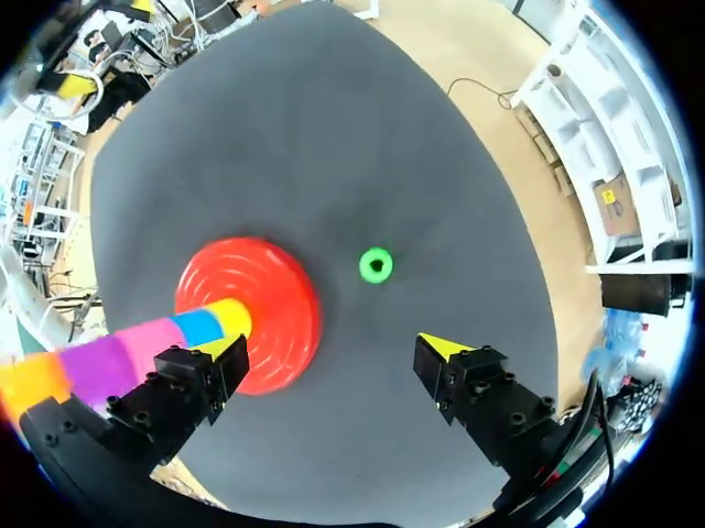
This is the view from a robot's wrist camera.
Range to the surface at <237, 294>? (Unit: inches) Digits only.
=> 8.3
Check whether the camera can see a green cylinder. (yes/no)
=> Yes.
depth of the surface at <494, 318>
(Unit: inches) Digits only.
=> 8.2
